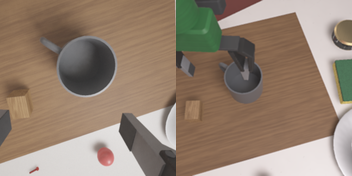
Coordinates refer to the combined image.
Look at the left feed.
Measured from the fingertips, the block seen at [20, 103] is 14.6 cm away.
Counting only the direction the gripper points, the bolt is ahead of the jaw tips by 14.1 cm.
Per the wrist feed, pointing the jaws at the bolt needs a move down.
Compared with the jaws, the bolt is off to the left.
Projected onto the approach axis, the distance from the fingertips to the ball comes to 12.6 cm.
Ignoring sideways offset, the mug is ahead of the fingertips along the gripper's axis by 15.5 cm.
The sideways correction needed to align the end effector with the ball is 8.9 cm to the right.
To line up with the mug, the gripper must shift right.
